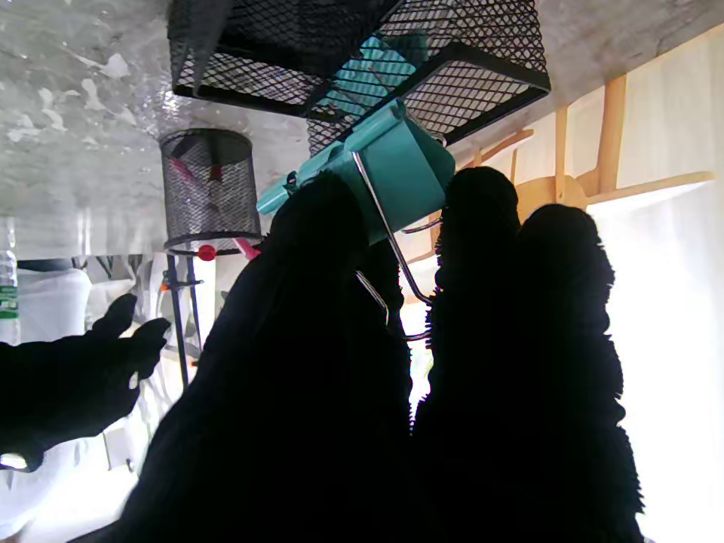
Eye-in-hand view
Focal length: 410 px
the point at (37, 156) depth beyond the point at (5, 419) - 101 millimeters
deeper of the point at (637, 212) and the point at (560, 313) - the point at (637, 212)
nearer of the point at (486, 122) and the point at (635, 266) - the point at (486, 122)
